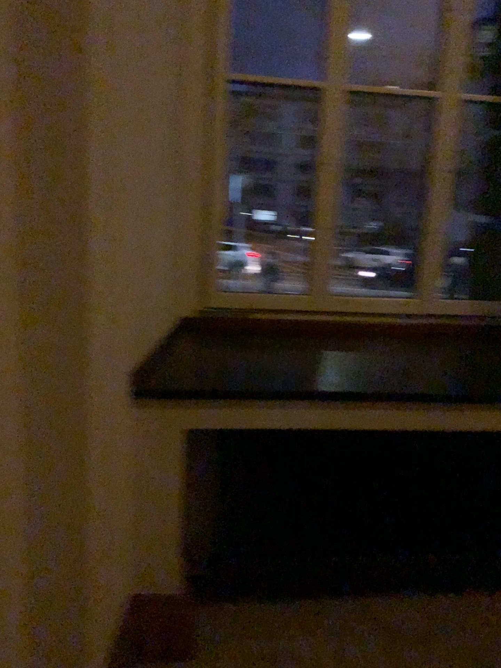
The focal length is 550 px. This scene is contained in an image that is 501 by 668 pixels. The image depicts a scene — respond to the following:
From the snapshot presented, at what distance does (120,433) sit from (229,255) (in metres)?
1.22

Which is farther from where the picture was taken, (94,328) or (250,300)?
(250,300)

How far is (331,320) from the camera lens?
273 cm

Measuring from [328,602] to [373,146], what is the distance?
201cm

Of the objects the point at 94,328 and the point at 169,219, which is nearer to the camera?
the point at 94,328

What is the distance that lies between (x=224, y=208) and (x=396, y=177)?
0.85 metres

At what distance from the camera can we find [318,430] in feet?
6.29

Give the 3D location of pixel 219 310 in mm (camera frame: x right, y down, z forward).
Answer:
(-145, -77, 2654)

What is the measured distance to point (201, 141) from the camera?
99.3 inches

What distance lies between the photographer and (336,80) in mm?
2557

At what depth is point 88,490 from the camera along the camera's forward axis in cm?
144

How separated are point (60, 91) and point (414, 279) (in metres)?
2.07

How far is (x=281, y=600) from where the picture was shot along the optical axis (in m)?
2.10

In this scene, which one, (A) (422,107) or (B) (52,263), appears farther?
(A) (422,107)

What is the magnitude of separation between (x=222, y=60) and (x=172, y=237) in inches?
32.2

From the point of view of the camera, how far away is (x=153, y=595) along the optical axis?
1.85 meters

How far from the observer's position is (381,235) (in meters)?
2.73

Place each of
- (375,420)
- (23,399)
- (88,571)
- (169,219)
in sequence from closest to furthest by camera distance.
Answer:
(23,399) → (88,571) → (375,420) → (169,219)

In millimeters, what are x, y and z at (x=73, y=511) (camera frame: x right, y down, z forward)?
(-430, 450, 1350)

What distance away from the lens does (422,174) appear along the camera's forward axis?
269 cm

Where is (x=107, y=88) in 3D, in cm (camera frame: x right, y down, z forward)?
(-34, -58, 134)

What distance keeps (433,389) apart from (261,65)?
63.8 inches

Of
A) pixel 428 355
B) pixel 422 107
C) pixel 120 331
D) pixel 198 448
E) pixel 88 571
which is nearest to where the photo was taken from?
pixel 88 571
